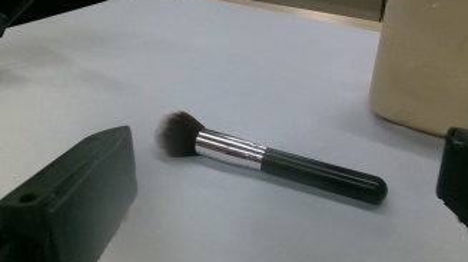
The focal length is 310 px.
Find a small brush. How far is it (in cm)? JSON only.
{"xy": [186, 141], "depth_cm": 22.1}
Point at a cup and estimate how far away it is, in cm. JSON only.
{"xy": [461, 7], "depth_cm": 18.5}
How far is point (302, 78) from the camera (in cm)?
32.3
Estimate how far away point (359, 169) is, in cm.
21.4
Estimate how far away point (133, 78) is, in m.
0.334
